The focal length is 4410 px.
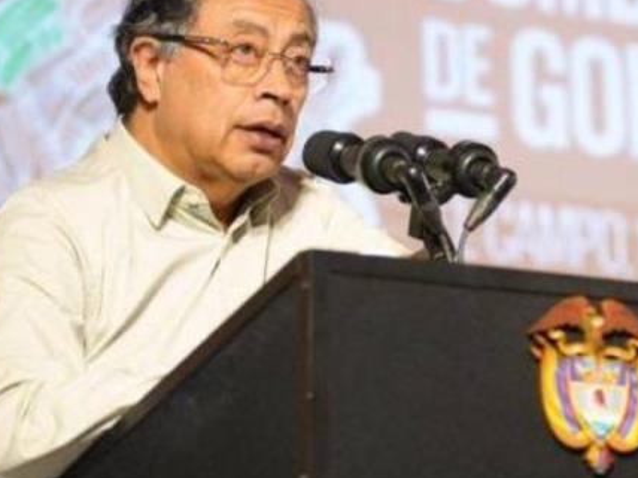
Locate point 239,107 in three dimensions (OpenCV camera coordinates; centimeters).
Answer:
(-8, -13, 444)

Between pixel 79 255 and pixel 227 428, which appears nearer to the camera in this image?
pixel 227 428

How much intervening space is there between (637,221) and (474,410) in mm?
5004

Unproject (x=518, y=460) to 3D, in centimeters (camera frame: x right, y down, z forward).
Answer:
(16, 18, 361)

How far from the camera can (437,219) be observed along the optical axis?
13.1 feet

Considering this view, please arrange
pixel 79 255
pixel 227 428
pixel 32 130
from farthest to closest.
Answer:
pixel 32 130
pixel 79 255
pixel 227 428

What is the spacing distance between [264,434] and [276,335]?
3.2 inches

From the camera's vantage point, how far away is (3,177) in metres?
7.48

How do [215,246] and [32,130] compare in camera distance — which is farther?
[32,130]

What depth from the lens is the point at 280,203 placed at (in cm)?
474

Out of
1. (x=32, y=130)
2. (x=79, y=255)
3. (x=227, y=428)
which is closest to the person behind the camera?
(x=227, y=428)

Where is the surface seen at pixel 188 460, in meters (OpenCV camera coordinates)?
(-0.11, 0.18, 3.68)

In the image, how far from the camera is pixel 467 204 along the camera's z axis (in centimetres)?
819

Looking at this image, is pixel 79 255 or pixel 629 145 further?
pixel 629 145

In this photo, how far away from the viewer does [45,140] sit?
755 centimetres

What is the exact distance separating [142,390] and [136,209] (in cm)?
69

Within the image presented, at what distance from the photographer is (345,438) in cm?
344

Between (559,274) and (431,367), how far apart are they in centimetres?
20

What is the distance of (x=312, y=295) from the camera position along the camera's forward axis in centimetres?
347

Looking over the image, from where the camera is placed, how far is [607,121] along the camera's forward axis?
864 centimetres

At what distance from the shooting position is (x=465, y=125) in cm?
828

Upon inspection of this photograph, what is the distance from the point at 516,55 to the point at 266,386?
495 centimetres

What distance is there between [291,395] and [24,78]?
414 cm
